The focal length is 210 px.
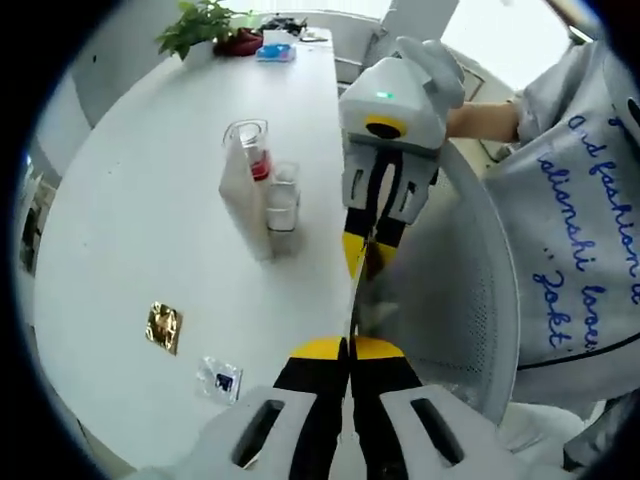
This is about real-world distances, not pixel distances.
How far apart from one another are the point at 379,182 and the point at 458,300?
0.524ft

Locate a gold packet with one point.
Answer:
(163,327)

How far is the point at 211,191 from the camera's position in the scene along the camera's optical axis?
294 millimetres

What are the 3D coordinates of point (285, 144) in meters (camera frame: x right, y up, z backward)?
(-0.104, 0.193, -0.359)

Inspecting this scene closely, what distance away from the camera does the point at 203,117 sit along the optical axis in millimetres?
360

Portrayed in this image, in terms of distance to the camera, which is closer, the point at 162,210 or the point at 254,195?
the point at 254,195

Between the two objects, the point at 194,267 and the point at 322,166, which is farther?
the point at 322,166

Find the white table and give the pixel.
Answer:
(150,199)

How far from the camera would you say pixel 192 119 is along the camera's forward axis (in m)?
0.353

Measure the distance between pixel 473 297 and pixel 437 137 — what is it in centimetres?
17.0

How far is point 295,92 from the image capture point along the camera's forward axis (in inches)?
17.46

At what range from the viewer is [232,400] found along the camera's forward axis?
0.192 m

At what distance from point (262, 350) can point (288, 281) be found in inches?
3.85

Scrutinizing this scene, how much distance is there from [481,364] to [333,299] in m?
0.199

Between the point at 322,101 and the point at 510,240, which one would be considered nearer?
the point at 510,240

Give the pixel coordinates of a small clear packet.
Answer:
(220, 378)

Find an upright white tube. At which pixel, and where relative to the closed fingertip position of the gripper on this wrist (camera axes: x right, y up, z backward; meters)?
(240, 199), offset (-0.063, 0.081, -0.001)

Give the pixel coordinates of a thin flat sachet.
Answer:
[353, 298]

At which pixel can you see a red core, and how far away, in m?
(260, 168), 0.176 m

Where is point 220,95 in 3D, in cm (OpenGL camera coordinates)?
(-33.1, 41.7, -40.2)

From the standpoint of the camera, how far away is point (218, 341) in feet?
0.722

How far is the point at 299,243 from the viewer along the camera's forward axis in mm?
293

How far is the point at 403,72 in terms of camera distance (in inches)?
3.35
